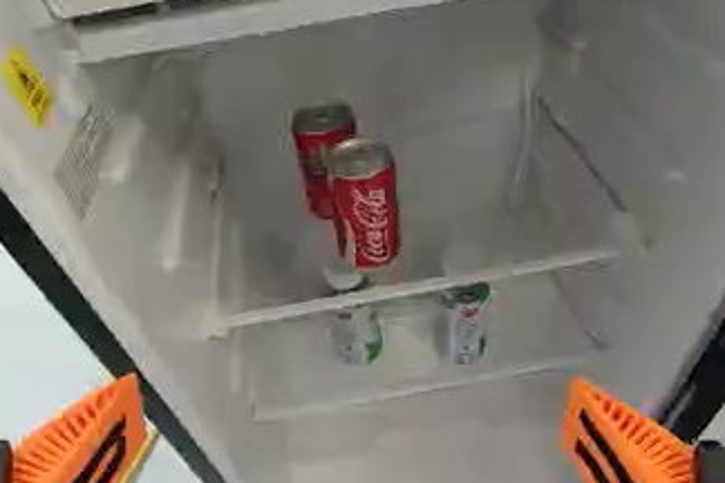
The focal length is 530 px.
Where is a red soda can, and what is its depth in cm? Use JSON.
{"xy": [363, 166], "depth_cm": 41.9}
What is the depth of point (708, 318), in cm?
41.0
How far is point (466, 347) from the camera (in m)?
0.59
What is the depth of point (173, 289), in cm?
40.7
